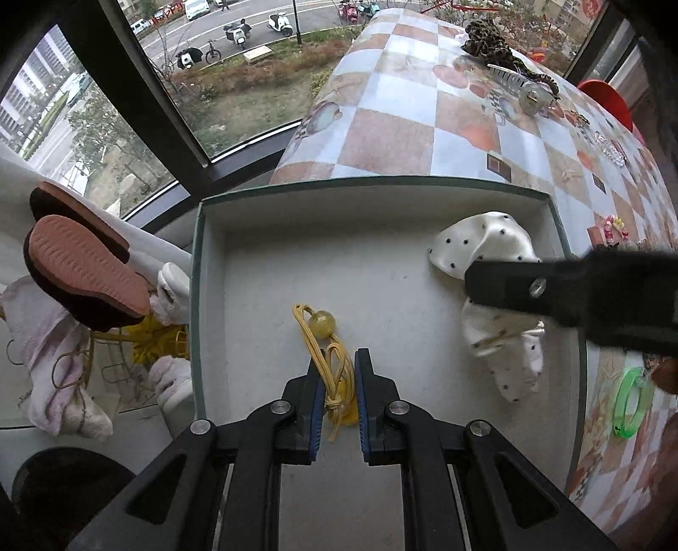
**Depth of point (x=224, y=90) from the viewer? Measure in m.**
1.210 meters.

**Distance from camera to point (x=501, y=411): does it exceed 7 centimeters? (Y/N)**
Y

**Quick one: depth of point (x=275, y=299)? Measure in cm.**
Estimated at 14.0 centimeters.

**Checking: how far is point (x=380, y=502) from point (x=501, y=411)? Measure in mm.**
Close to 92 millimeters.

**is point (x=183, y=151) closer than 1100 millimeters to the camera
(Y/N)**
Y

